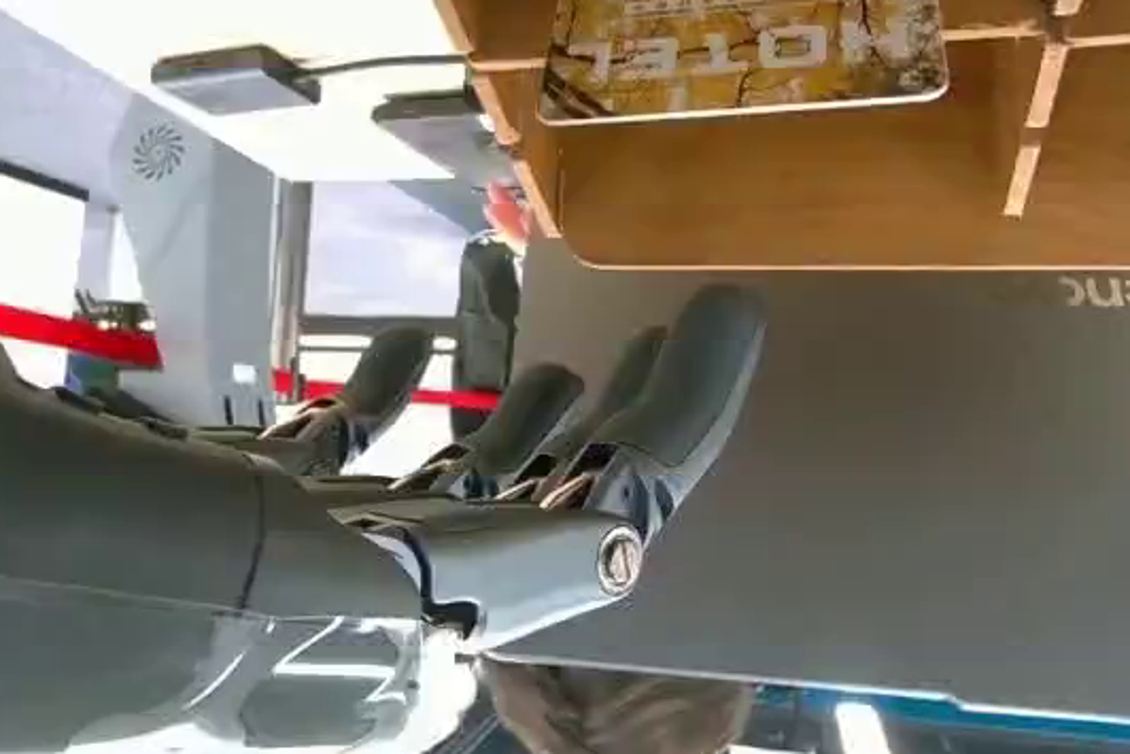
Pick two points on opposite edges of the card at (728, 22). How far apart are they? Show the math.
Real size ≈ 5.4 cm
Opposite edges: (551, 37), (939, 6)
Size in the image = √((939 − 551)² + (37 − 6)²) = 389 px
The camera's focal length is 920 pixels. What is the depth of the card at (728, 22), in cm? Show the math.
Depth = focal length × real size ÷ size in the image = 920 × 5.4 ÷ 389 = 12.8 cm
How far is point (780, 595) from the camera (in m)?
0.259
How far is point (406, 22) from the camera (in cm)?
41.1
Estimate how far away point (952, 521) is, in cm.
26.1
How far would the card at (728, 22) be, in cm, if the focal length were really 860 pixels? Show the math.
Depth = focal length × real size ÷ size in the image = 860 × 5.4 ÷ 389 = 11.9 cm
